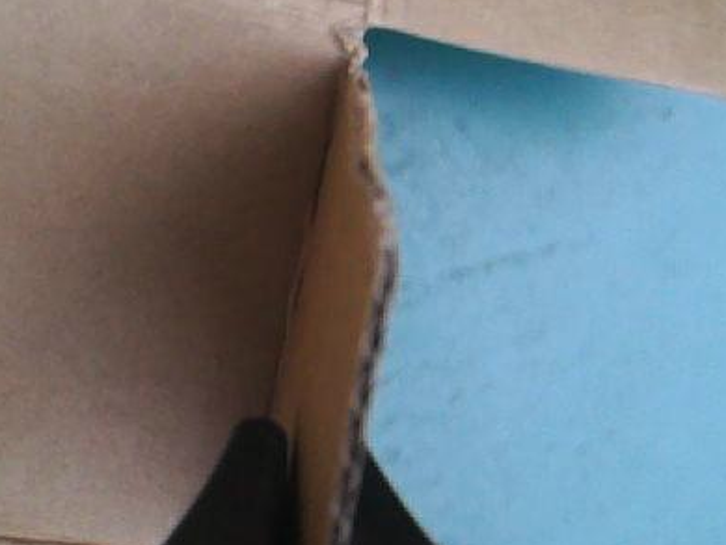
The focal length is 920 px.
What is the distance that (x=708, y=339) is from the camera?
0.228m

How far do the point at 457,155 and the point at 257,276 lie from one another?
2.03 inches

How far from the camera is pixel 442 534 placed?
216 millimetres

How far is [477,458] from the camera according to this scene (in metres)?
0.216

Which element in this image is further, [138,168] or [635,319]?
[635,319]

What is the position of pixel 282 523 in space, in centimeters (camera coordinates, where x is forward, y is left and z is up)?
(9.8, 0.9, -2.6)

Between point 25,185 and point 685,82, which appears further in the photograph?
point 685,82

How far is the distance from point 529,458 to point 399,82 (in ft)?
0.302

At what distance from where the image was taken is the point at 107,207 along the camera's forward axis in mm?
180

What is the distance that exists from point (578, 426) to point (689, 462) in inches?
1.23

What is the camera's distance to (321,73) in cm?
18.6

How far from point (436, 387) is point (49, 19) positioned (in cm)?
11.4

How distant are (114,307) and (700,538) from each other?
0.502 feet

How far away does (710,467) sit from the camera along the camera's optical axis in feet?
0.765

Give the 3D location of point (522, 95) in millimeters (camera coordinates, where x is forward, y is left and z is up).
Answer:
(205, -35, 39)

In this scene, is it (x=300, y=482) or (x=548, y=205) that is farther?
(x=548, y=205)

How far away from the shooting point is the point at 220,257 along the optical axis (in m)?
0.187

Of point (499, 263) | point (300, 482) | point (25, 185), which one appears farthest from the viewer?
point (499, 263)

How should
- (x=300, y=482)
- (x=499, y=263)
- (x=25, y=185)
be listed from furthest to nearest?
(x=499, y=263) > (x=25, y=185) > (x=300, y=482)

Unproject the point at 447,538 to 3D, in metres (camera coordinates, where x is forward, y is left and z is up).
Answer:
(0.217, -0.019, -0.061)

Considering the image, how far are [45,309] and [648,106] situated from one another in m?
0.139

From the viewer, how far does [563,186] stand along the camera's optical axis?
0.211 m

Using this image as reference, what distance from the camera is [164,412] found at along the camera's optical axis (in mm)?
190
